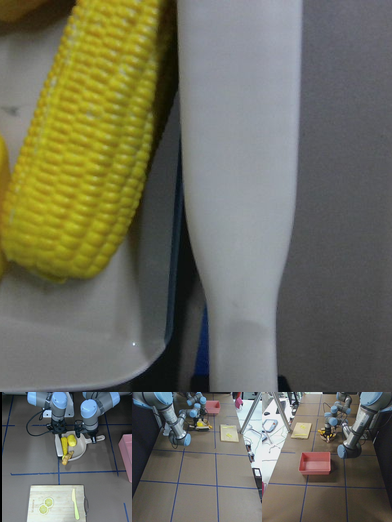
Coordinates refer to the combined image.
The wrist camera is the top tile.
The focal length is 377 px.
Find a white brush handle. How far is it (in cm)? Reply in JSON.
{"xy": [240, 163], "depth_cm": 12.0}
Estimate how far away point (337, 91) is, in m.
0.191
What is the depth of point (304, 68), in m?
0.189
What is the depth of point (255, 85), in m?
0.117
